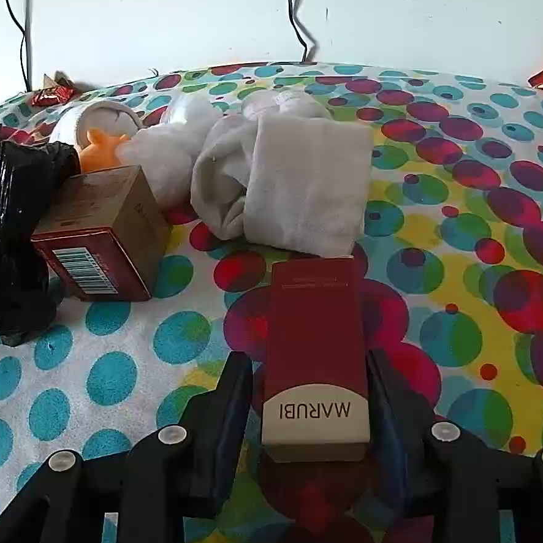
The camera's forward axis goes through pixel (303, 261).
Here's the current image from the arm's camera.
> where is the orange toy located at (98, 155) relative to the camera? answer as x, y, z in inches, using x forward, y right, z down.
(6.5, -4.1, -2.2)
